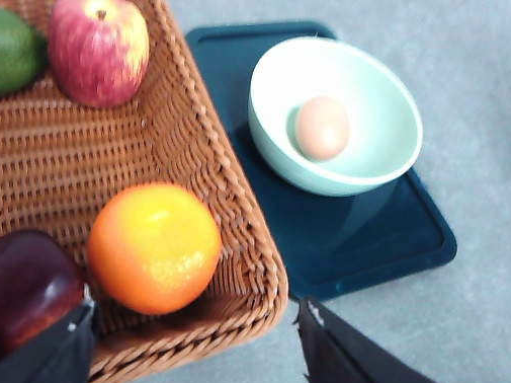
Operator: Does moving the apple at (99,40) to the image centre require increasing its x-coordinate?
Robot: Yes
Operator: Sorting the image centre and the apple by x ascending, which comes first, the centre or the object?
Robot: The object
